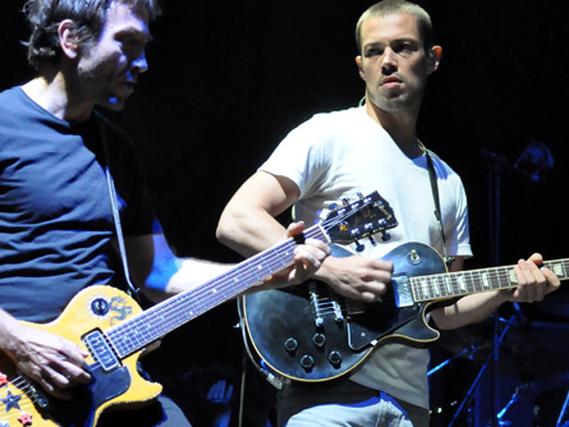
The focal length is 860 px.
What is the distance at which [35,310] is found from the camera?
2719 millimetres

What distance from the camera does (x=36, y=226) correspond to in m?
2.79

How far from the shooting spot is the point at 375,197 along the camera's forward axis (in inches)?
132

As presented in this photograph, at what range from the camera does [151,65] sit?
6.82m

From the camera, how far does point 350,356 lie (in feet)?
10.6

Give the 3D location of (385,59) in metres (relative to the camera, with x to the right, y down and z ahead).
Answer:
(0.46, -0.69, 3.89)

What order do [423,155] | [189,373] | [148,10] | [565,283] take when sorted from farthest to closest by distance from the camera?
1. [565,283]
2. [189,373]
3. [423,155]
4. [148,10]

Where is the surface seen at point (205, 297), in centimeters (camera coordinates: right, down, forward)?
(-28, 29, 299)

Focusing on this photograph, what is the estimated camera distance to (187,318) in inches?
116

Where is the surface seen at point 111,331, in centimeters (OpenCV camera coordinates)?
(-55, 38, 274)

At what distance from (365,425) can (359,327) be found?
0.36 metres

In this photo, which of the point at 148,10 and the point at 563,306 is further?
the point at 563,306

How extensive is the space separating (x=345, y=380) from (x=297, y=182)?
2.67 ft

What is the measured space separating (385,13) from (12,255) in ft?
6.93

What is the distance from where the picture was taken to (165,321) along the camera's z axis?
9.39 feet

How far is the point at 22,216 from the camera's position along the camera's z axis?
279cm

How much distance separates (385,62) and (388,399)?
152cm

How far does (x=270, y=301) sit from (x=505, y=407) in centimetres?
439

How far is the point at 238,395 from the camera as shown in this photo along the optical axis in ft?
21.0

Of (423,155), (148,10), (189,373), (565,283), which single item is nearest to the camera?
(148,10)

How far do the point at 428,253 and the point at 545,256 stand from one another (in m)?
4.14

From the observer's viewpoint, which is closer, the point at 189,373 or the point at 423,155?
the point at 423,155
